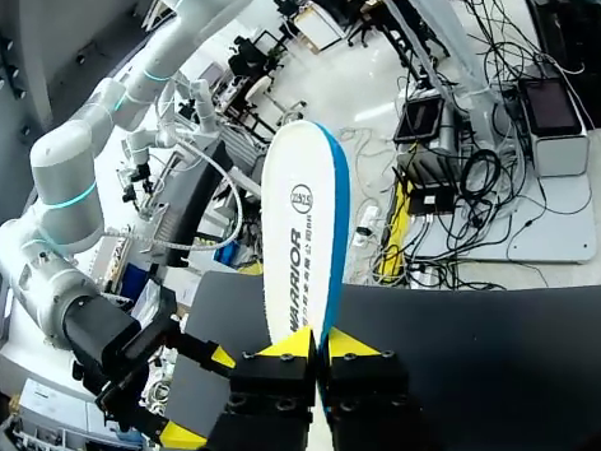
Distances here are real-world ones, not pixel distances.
> How far is the point at [243, 296] located from the point at [387, 107]?
5.7 feet
> The insole located at [303, 219] is how far from the camera?
0.4 feet
> How far is the point at [166, 232] from where the picture was taken?
3.7 feet
> How far does the camera sit from the point at [245, 171]?
6.2 feet
> Estimate how far the insole located at [303, 219] lies from the point at [245, 171] in the physical scene.
6.1 feet
